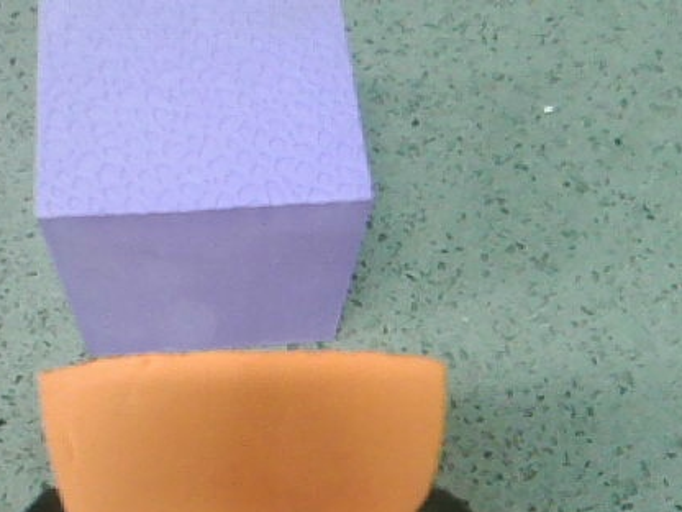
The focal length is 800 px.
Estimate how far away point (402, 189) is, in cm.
21.6
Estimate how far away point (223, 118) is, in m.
0.150
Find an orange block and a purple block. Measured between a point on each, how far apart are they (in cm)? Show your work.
Orange block: pixel (245, 491), depth ≈ 10.3 cm
Purple block: pixel (204, 189), depth ≈ 14.4 cm
Offset in the image plane ≈ 4.8 cm
Depth offset = 14.4 - 10.3 = 4.1 cm
Total distance = √(offset in the image plane² + depth offset²) = √(4.8² + 4.1²) = 6.3 cm
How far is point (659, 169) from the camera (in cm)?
22.0
